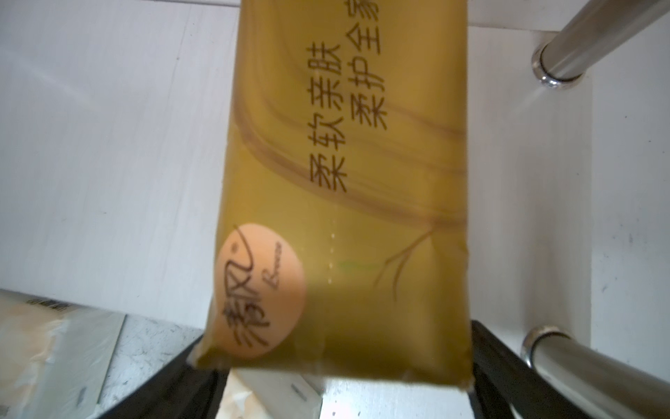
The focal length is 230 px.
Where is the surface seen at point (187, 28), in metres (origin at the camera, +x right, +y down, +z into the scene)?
(-0.107, -0.116, 0.164)

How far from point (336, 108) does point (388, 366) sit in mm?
64

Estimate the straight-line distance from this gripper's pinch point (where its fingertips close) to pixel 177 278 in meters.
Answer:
0.111

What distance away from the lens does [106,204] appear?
152 mm

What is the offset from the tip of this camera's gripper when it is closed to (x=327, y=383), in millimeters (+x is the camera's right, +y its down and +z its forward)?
(-11, 85, 96)

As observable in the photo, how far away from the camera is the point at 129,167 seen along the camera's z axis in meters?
0.155

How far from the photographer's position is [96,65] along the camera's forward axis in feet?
0.544

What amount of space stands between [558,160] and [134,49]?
0.286 metres

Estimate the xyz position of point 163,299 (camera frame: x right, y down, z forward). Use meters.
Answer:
(-0.107, 0.053, 0.141)

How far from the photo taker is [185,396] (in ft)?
0.230

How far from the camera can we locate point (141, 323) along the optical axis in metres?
0.204

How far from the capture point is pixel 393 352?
2.31 inches

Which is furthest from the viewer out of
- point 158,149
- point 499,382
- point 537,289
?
point 158,149

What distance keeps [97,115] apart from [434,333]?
0.234 m

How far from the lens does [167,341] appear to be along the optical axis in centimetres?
20.2

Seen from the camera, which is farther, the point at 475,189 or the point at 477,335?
the point at 475,189

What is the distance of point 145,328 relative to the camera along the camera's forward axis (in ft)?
0.668

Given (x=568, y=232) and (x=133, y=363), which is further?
(x=133, y=363)

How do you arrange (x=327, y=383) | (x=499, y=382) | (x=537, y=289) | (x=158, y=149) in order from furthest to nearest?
(x=327, y=383) → (x=158, y=149) → (x=537, y=289) → (x=499, y=382)

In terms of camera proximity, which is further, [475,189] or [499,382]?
[475,189]

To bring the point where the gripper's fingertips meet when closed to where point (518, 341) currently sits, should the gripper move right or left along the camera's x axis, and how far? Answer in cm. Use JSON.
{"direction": "right", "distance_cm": 9.7}

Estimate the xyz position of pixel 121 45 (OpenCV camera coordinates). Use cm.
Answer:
(-15.5, -10.5, 16.6)

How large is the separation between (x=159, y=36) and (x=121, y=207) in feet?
0.375

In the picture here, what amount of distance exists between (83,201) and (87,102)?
6.6 centimetres

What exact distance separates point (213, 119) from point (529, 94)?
0.202 meters

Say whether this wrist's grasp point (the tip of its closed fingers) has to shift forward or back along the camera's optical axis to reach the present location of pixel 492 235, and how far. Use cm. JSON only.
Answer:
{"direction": "forward", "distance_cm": 4.0}

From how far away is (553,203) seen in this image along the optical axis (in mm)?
135
